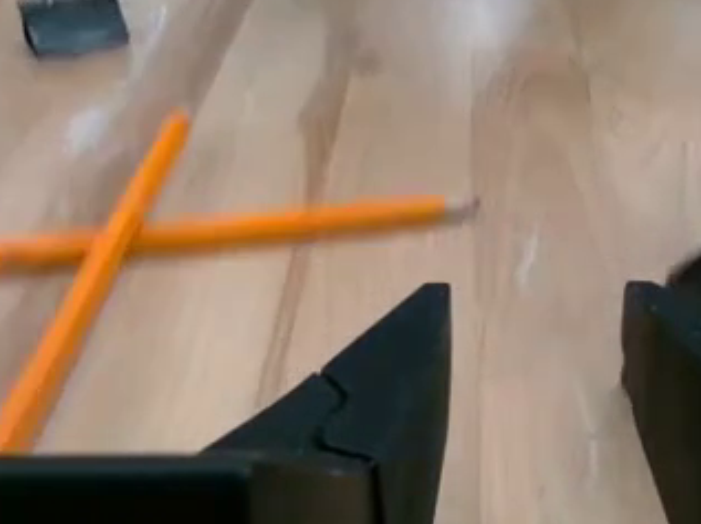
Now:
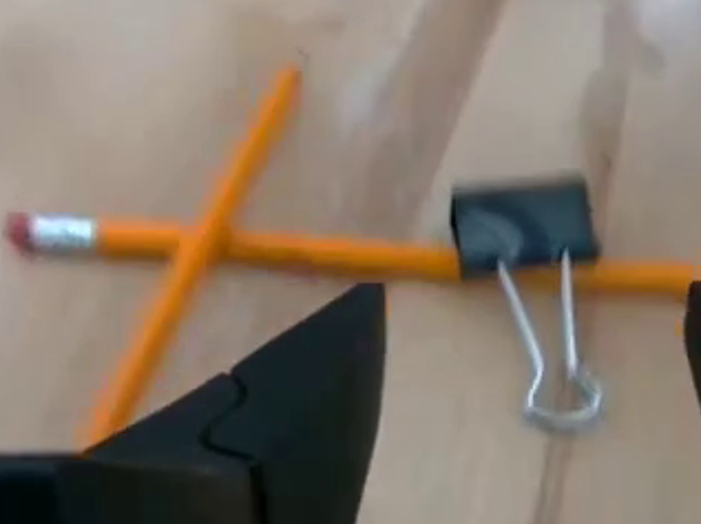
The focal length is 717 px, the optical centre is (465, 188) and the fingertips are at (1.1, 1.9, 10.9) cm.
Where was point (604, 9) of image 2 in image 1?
[327, 32]
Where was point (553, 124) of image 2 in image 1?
[275, 126]
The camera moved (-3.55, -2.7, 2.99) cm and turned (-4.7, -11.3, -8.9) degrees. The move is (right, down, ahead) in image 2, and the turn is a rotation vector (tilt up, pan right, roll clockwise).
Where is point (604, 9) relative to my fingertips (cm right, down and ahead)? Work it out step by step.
In image 1: (327, 32)
Lens distortion: small
Corrected for the turn = (327, 32) rotated by (4.7, 11.3, 8.9) degrees = (499, -37)
Shift in x = 499 − 604 = -105 px
Pixels from centre = 499 − 465 = 34 px
Depth = (focal length × move right − pixels from centre × move ahead) ÷ shift = (717 × (-3.55) − 34 × 2.99) ÷ (-105) = (-2545.35 − 101.66) ÷ (-105) = -2647.01 ÷ (-105) = 25.2 cm
Right of the camera = (x − centre x) × depth ÷ focal length = (604 − 465) × 25.2 ÷ 717 = 4.9 cm
Down from the camera = (y − centre y) × depth ÷ focal length = (9 − 188) × 25.2 ÷ 717 = -6.3 cm
From the fingertips = (right, down, depth) − fingertips = (4.9, -6.3, 25.2) − (1.1, 1.9, 10.9) = (3.8, -8.2, 14.3) cm
Between the fingers? no
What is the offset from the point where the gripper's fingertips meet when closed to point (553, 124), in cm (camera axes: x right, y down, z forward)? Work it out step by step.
In image 1: (275, 126)
Lens distortion: small
Corrected for the turn = (275, 126) rotated by (4.7, 11.3, 8.9) degrees = (435, 52)
Shift in x = 435 − 553 = -118 px
Pixels from centre = 435 − 465 = -30 px
Depth = (focal length × move right − pixels from centre × move ahead) ÷ shift = (717 × (-3.55) − (-30) × 2.99) ÷ (-118) = (-2545.35 − (-89.7)) ÷ (-118) = -2455.65 ÷ (-118) = 20.8 cm
Right of the camera = (x − centre x) × depth ÷ focal length = (553 − 465) × 20.8 ÷ 717 = 2.6 cm
Down from the camera = (y − centre y) × depth ÷ focal length = (124 − 188) × 20.8 ÷ 717 = -1.9 cm
From the fingertips = (right, down, depth) − fingertips = (2.6, -1.9, 20.8) − (1.1, 1.9, 10.9) = (1.5, -3.8, 9.9) cm
Between the fingers? no
